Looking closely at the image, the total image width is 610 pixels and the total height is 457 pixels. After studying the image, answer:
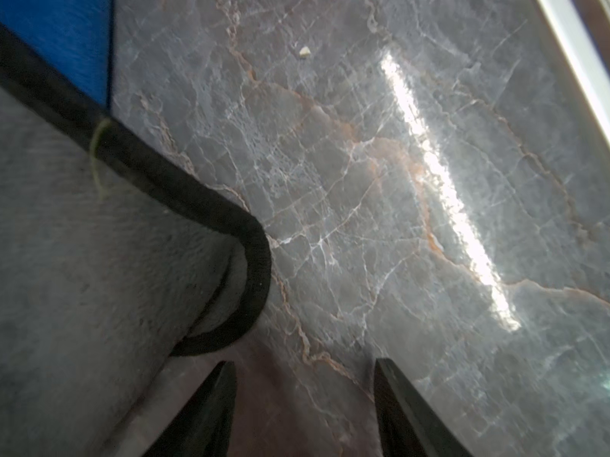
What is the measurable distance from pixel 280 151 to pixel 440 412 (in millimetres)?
118

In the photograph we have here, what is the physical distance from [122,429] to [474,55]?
0.717 ft

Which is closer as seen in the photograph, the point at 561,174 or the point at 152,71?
the point at 561,174

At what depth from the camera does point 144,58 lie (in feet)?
0.387

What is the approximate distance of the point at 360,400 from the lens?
10.7 centimetres

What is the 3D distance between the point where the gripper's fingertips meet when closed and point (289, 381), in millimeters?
21

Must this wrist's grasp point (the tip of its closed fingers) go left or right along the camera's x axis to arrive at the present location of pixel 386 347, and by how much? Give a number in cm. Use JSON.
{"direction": "right", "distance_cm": 3.3}

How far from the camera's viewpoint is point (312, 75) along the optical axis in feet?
0.350

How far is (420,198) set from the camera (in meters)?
0.101

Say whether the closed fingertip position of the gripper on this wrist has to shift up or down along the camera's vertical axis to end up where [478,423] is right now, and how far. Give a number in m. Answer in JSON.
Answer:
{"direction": "down", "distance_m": 0.022}

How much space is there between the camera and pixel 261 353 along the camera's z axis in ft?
0.370

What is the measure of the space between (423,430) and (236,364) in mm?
80

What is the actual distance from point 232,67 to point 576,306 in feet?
0.531

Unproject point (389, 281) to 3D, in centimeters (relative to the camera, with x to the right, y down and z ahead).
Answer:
(3.4, 2.0, 10.4)

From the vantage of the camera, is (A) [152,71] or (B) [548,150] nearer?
(B) [548,150]

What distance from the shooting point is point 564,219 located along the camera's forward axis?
94 millimetres

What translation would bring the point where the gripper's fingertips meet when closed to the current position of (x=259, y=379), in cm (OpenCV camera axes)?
(-2.0, 1.2, 1.8)

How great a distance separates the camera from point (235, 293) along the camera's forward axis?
0.113 meters

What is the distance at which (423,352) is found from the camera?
0.337ft

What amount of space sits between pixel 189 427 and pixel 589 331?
0.448 feet

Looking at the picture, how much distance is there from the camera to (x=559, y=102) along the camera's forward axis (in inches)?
3.68

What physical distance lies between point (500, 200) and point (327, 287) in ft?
0.241

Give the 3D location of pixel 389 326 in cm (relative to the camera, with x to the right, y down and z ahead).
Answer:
(3.4, 3.7, 10.4)

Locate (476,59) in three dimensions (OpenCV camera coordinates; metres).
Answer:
(0.065, -0.060, 0.097)
